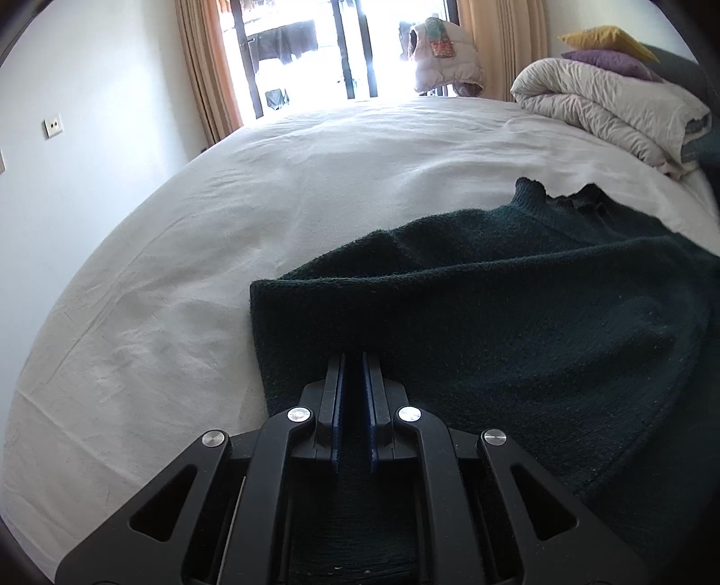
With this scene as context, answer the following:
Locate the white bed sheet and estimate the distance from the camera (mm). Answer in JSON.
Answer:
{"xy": [202, 234], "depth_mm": 223}

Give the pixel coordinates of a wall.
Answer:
(90, 112)

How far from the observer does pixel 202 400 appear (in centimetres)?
11.2

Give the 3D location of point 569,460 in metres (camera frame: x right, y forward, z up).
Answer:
(0.087, 0.073, -0.065)

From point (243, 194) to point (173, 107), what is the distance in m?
1.758

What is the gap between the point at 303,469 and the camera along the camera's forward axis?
6.5cm

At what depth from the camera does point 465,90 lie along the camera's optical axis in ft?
5.028

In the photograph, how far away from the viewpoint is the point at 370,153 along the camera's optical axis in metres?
0.332

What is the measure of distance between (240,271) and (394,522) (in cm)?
16.7

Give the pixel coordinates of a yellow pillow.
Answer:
(607, 41)

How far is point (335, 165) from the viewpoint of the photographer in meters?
0.310

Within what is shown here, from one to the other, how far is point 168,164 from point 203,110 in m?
0.595

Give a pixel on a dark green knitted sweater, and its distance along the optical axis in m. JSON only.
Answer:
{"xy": [518, 305], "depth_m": 0.127}

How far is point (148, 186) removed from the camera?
1.100 meters

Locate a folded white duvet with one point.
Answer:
(607, 103)

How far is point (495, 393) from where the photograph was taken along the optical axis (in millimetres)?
102

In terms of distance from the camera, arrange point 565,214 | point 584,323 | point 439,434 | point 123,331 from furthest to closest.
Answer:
point 565,214, point 123,331, point 584,323, point 439,434

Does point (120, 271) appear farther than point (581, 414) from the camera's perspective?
Yes

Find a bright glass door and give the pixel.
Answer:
(314, 50)

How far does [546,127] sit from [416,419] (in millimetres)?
857

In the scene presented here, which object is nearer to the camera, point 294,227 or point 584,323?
point 584,323

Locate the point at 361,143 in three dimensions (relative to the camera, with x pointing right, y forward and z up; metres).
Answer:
(0.009, 0.378, 0.233)

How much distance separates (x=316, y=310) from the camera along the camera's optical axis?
0.128 metres
